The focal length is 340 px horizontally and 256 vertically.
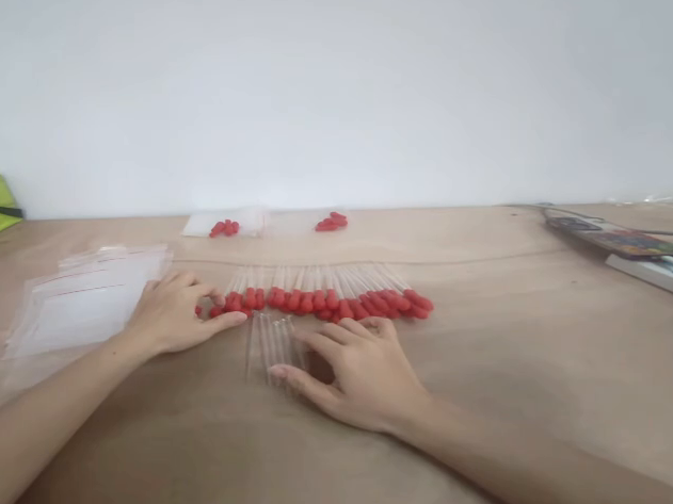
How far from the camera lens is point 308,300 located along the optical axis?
40.5 centimetres

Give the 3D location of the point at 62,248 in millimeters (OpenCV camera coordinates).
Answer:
(-447, 1, 475)

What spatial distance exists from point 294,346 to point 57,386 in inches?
8.12

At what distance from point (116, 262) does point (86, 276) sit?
1.81 inches

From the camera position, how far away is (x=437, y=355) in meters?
0.385

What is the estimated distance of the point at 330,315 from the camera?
0.405 meters

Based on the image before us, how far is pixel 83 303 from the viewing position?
1.221 ft

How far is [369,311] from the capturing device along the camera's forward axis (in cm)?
40.3

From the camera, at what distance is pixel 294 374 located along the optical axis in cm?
30.2

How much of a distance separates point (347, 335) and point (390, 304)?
0.296 ft

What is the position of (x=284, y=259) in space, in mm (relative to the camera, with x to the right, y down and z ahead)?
(-78, 14, 509)

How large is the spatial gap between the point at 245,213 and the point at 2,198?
0.476 m

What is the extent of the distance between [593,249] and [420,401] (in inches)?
18.62

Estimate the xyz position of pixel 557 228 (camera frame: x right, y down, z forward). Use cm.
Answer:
(35.5, -6.2, 67.0)

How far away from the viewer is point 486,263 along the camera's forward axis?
0.551 m

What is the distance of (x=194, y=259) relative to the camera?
19.09 inches

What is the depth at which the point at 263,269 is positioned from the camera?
0.477m

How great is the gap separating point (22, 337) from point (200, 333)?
206 millimetres
